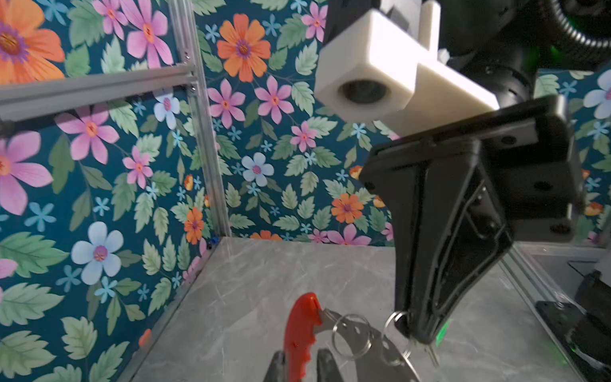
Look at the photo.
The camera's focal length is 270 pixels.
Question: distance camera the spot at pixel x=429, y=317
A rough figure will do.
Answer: Around 12 centimetres.

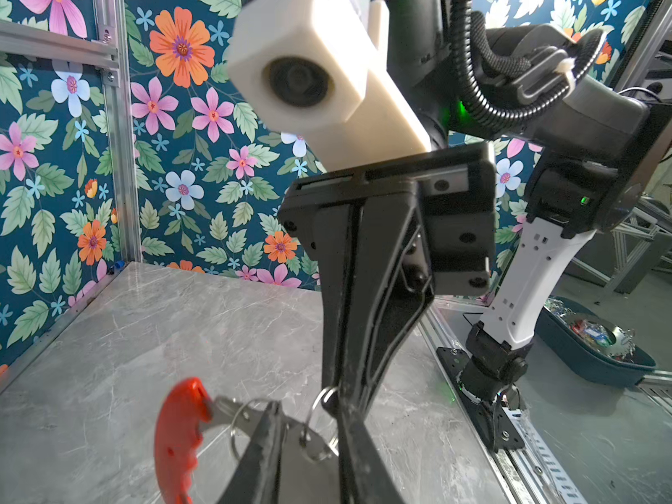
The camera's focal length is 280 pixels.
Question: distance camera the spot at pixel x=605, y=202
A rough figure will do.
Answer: Around 35 centimetres.

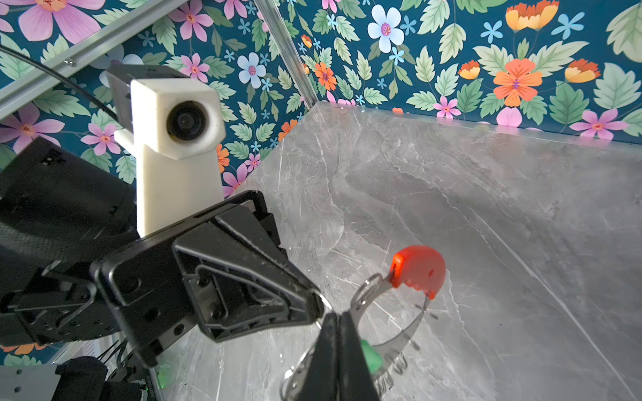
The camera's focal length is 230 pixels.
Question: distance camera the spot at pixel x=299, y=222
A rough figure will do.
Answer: Around 52 centimetres.

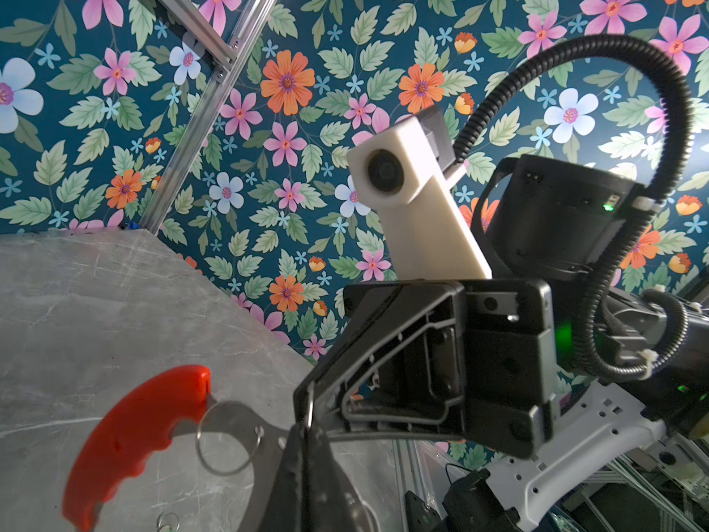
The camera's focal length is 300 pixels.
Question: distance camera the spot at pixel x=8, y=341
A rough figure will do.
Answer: Around 27 centimetres.

